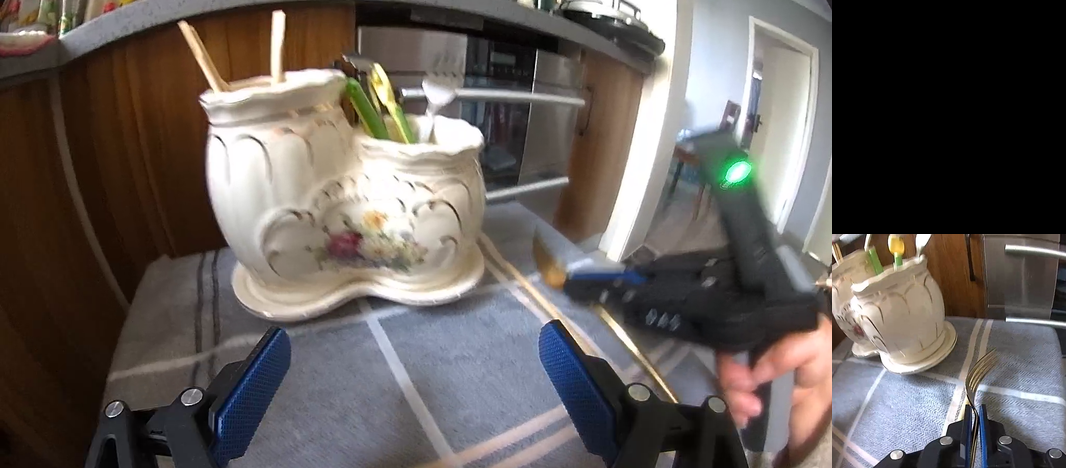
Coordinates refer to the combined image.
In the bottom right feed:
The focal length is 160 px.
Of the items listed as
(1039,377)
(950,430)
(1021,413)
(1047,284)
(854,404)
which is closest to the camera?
(950,430)

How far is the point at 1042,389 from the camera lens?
0.133m

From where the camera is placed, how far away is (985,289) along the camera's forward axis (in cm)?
42.5

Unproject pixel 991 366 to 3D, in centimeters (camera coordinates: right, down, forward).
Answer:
(4.6, 1.6, 16.6)

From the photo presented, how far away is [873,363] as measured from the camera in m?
0.224

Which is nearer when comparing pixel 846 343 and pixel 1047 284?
pixel 846 343

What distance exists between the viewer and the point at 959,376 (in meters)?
0.171

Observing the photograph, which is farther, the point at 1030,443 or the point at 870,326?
the point at 870,326

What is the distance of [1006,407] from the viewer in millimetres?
129

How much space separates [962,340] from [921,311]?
3.44 inches

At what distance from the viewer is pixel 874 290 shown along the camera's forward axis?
0.116 metres

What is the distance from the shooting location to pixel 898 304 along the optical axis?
12.5 cm

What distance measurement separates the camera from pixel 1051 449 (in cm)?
5.5

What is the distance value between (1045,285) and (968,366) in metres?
0.365

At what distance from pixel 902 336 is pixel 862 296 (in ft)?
0.178

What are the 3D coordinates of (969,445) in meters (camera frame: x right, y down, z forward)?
(0.010, 0.051, 0.074)

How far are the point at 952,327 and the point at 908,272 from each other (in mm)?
96
